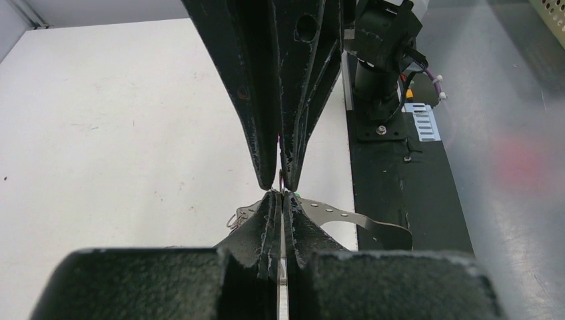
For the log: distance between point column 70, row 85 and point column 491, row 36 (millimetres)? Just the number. 750
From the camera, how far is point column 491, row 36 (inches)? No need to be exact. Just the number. 19
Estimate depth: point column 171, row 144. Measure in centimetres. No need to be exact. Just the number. 44
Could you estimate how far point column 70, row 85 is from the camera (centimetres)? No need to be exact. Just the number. 52
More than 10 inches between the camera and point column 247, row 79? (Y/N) N.
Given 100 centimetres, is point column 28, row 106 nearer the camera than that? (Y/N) Y.
